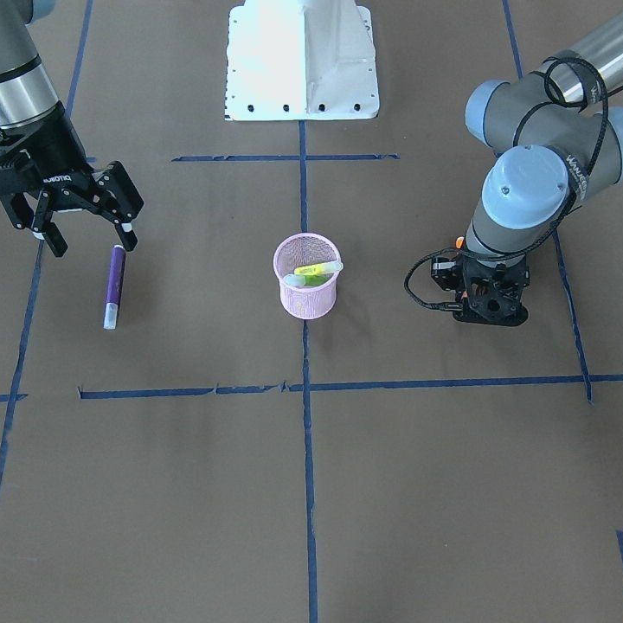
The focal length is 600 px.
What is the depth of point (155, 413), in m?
0.81
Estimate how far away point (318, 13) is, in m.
0.93
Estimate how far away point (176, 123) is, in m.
1.01
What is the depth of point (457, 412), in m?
0.83
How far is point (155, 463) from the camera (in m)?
0.79
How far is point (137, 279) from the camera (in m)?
0.89
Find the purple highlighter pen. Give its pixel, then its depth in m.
(116, 275), 0.881 m
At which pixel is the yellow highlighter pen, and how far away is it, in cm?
(311, 269), 84.2 cm
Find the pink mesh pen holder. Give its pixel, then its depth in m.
(296, 251), 0.857 m
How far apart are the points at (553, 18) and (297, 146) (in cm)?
58.1
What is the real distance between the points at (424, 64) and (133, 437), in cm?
81.2
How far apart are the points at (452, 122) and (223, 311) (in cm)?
51.9
